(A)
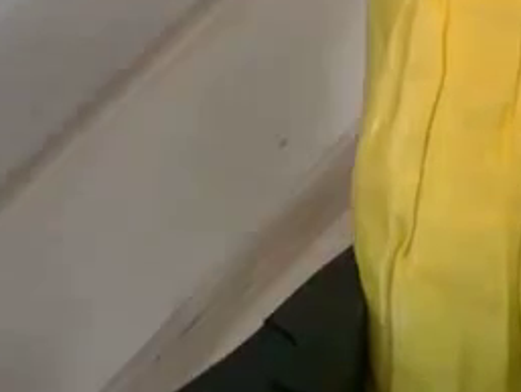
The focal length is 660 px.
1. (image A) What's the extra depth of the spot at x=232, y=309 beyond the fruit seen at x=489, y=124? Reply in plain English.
Around 11.9 cm, I think.
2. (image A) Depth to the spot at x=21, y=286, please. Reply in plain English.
Estimated at 19.4 cm.
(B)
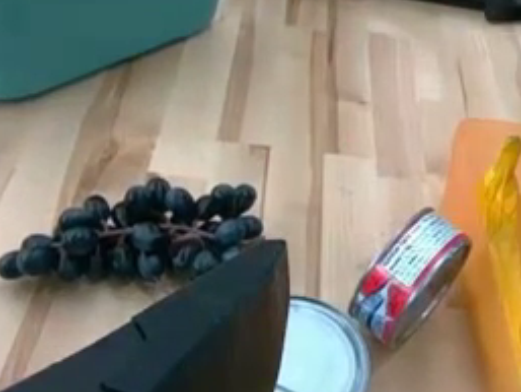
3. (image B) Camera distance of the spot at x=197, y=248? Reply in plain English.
The depth is 42.8 cm.
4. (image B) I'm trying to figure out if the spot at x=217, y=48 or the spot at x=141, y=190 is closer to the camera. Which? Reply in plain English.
The spot at x=141, y=190 is closer to the camera.
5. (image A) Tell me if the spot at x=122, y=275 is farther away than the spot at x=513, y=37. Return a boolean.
true
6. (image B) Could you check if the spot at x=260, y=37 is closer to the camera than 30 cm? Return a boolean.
false
